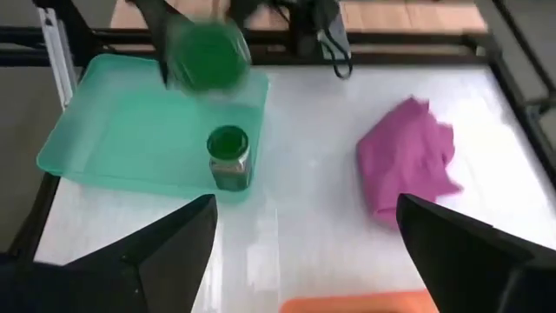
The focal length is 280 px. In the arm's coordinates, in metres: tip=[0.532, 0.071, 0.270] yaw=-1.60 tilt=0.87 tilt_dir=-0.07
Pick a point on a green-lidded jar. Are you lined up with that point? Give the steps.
Green-lidded jar: pixel (228, 140)
Spot straight below the gripper: (279, 281)
Error right in the picture ≈ -0.060 m
Error up in the picture ≈ 0.128 m
Picture right, in the arm's axes = (cos(yaw), sin(yaw)) = (cos(-1.60), sin(-1.60)) = (-0.029, -1.000)
Picture up, in the arm's axes = (-sin(yaw), cos(yaw)) = (1.000, -0.029)
Move = error right × picture right + error up × picture up = -0.060 × (-0.029, -1.000) + 0.128 × (1.000, -0.029) = (0.130, 0.056) m
Goal = tip + move = (0.532, 0.071) + (0.130, 0.056) = (0.662, 0.127) m
Distance to move = √(0.130² + 0.056²) = 0.142 m
Lined up (within 0.02 m)? 0.142 ≥ 0.02, so no
